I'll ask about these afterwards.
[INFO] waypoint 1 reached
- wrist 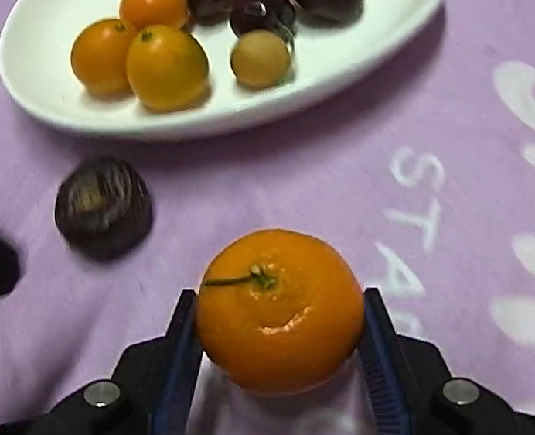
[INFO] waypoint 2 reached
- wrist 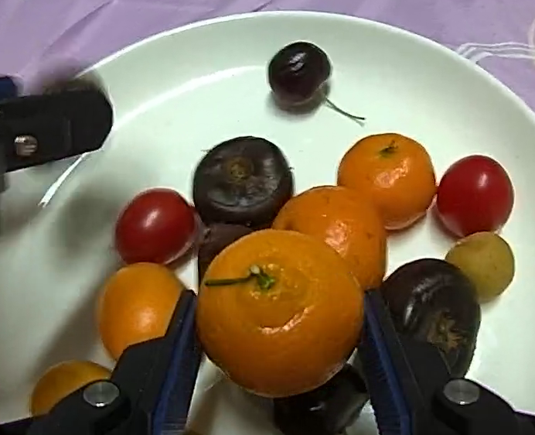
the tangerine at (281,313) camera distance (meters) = 0.097
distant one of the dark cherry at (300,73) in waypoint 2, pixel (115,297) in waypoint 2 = dark cherry at (300,73) in waypoint 2
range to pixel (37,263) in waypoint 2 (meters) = 0.193
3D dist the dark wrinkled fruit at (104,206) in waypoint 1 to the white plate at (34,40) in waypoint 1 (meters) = 0.146
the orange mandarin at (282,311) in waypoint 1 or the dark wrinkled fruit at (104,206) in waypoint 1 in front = orange mandarin
